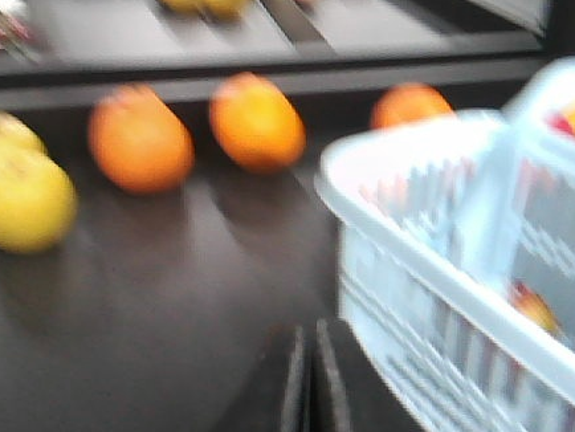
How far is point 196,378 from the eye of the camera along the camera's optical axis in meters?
0.47

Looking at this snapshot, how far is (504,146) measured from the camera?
49.6 cm

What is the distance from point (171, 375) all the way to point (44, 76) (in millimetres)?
480

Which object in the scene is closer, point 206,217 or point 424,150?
point 424,150

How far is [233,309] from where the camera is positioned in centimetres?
53.3

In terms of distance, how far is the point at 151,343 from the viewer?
49.6 centimetres

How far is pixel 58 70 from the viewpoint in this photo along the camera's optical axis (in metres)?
0.80

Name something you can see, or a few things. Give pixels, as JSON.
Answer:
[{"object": "basket", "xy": [457, 257]}]

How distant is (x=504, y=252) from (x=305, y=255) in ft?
0.58

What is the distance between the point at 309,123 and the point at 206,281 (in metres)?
0.32

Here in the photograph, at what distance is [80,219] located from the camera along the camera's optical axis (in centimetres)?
63.9

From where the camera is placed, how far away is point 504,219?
525 mm

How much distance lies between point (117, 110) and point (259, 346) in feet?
1.00

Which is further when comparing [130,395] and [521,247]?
[521,247]

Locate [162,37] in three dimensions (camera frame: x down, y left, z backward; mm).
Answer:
(-304, 214, -1121)

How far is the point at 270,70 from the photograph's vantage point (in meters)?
0.87

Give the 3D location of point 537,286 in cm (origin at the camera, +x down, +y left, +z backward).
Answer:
(5.6, -19.7, -51.3)

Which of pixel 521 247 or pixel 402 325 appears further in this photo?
pixel 521 247
